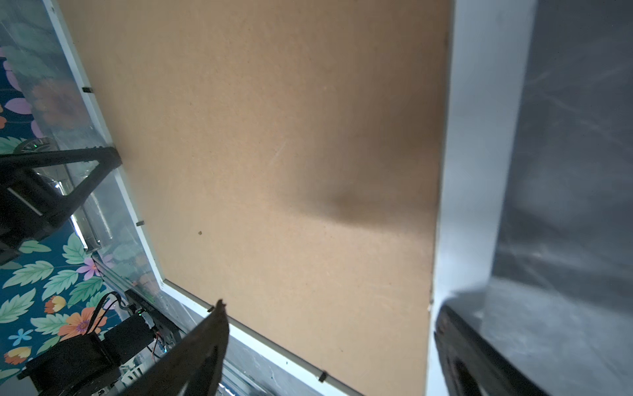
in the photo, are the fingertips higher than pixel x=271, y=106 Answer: No.
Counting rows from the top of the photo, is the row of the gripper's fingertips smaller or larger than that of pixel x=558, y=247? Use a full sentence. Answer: The row number is larger for the gripper's fingertips.
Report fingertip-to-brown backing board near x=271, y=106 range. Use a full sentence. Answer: Distance from the claw tips to the brown backing board is estimated at 95 mm.
